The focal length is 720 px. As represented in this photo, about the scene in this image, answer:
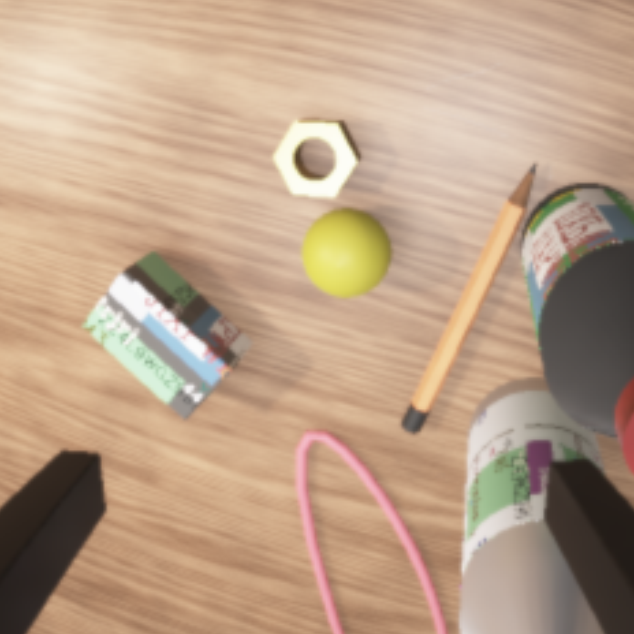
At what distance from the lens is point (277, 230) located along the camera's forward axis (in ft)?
1.124

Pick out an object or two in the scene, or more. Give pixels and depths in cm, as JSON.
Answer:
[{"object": "pencil", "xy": [468, 304], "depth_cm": 32.5}, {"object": "box", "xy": [168, 334], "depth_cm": 33.5}, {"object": "bottle", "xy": [629, 334], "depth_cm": 17.7}, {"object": "ball", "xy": [345, 252], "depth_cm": 29.8}, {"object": "nut", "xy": [296, 162], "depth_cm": 31.8}]

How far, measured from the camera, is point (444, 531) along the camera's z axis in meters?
0.384

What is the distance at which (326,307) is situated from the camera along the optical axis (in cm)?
35.1

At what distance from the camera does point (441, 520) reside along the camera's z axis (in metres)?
0.382

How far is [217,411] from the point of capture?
0.386 meters

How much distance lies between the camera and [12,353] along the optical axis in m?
0.405

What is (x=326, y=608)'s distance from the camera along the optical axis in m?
0.415
